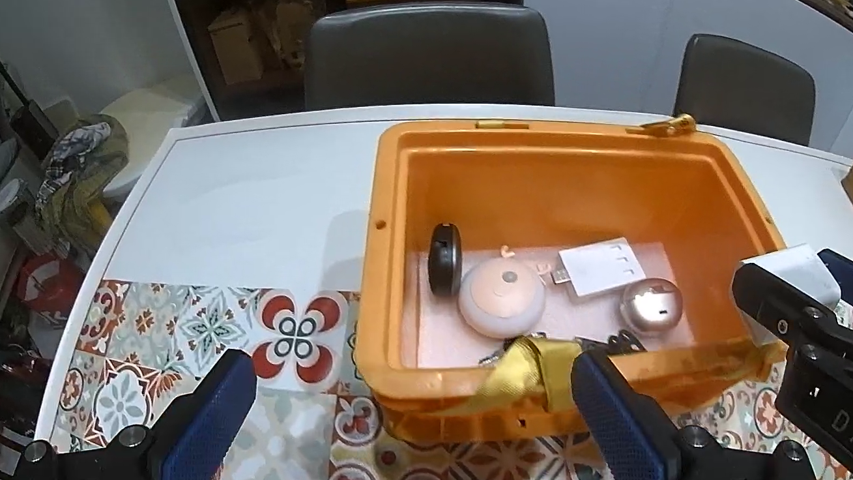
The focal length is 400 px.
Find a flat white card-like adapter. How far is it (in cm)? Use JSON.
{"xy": [605, 268], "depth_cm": 33.0}
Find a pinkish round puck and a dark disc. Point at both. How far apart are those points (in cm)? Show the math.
Pinkish round puck: pixel (504, 297), depth ~ 30.5 cm
Dark disc: pixel (446, 258), depth ~ 30.9 cm
Gap across the image ~ 5.4 cm
Depth gap = 30.9 - 30.5 = 0.4 cm
Distance = sqrt(gap across the image**2 + depth gap**2) = sqrt(5.4**2 + 0.4**2) = 5.4 cm
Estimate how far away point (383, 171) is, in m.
0.254
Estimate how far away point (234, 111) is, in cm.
108.5
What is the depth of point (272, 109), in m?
1.104
